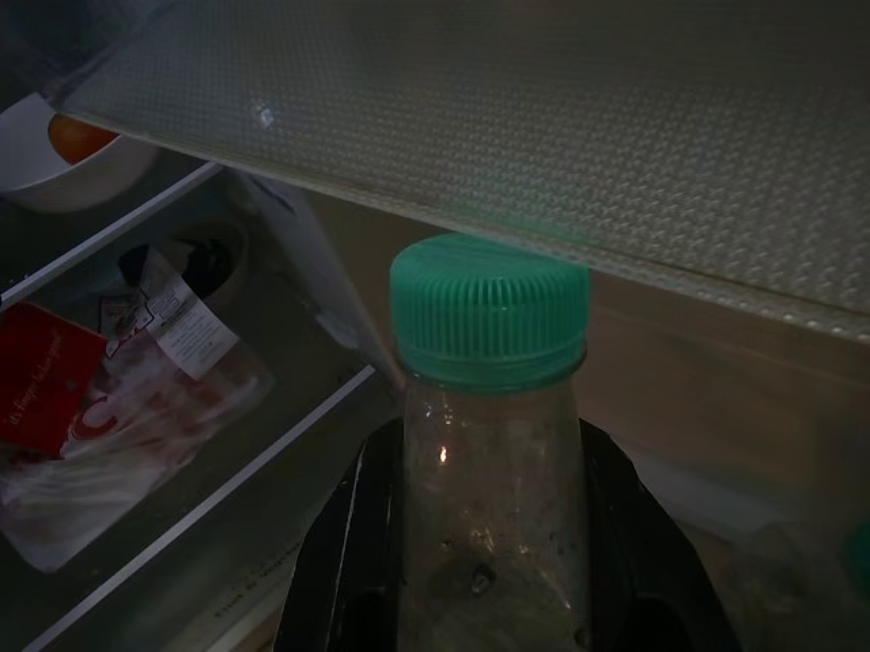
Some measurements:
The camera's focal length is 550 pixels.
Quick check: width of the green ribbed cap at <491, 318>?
1.1 inches
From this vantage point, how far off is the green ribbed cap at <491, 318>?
2.8 inches
